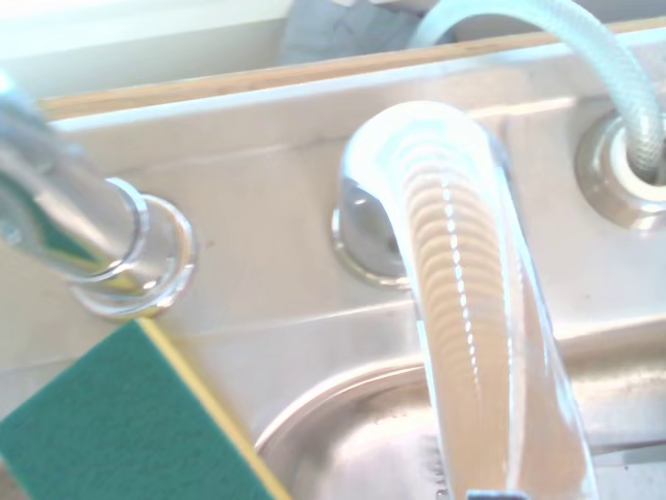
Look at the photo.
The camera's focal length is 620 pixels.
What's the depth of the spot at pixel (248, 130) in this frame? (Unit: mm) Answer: 343 millimeters from the camera.
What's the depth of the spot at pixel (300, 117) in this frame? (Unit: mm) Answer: 342 millimeters from the camera.
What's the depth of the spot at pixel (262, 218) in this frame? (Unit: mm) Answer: 342 millimeters from the camera.
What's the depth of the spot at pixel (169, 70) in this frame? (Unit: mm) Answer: 444 millimeters from the camera.
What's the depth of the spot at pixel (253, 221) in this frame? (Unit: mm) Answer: 342 millimeters from the camera.
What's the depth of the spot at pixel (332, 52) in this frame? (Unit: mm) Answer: 430 millimeters from the camera.
